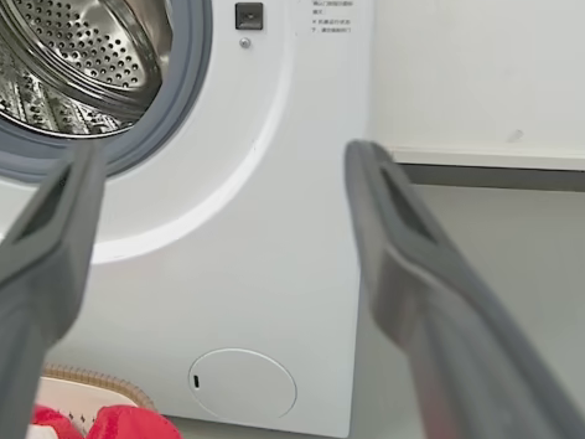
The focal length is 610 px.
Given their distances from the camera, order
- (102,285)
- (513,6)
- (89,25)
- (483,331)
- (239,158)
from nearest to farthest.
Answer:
(483,331) < (239,158) < (102,285) < (89,25) < (513,6)

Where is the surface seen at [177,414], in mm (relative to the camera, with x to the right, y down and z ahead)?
(-131, 217, 713)

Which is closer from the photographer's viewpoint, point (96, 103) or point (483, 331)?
point (483, 331)

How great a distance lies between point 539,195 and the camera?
118.5 centimetres

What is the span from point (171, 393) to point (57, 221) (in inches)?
25.02

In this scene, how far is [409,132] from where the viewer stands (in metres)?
1.159

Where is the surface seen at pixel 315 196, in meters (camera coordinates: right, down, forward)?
(0.018, -0.021, 0.532)

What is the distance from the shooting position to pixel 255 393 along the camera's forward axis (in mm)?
679

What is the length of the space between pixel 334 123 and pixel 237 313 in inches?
8.87

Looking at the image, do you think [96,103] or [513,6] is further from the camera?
[513,6]

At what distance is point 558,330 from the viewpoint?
0.895 meters

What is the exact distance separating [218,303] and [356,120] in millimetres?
234

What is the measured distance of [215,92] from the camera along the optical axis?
0.505 meters

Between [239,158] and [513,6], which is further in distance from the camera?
[513,6]

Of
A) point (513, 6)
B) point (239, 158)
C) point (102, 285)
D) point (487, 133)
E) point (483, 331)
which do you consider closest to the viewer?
point (483, 331)

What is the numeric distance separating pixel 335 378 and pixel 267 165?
25.3 centimetres

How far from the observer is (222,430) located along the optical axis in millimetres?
740

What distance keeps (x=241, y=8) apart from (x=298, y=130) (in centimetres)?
10.9

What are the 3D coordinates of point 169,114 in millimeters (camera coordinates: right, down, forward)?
(-108, -91, 518)

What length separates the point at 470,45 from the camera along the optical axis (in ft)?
3.482

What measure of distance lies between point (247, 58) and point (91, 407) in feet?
1.220

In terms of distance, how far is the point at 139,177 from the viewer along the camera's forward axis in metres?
0.558

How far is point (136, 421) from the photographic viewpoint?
0.491m
